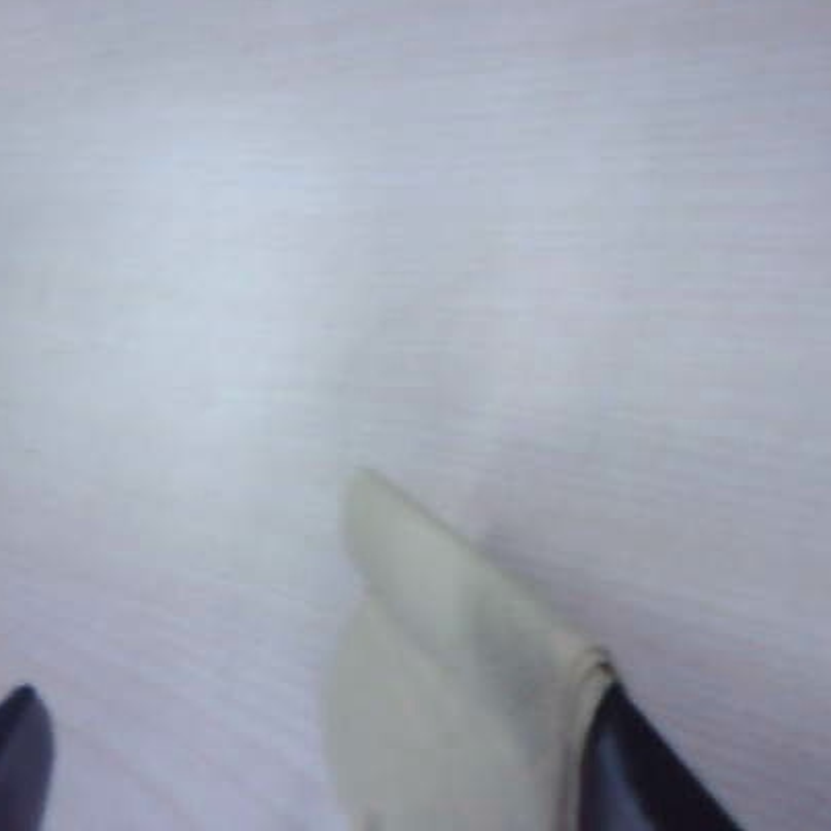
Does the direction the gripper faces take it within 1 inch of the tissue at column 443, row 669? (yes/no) no
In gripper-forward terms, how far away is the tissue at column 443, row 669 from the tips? 4.3 centimetres along the approach axis.
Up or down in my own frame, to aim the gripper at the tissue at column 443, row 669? You'd move down.
